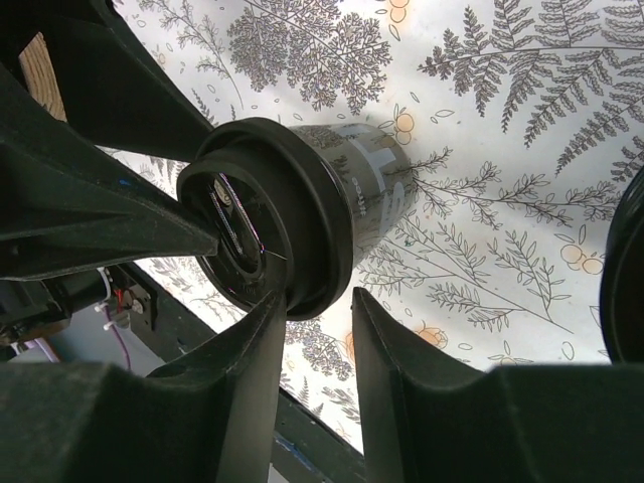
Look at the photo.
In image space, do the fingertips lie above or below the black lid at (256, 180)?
Below.
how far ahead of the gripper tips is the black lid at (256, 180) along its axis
0.02 metres.
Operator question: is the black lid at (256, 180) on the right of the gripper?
Nope.
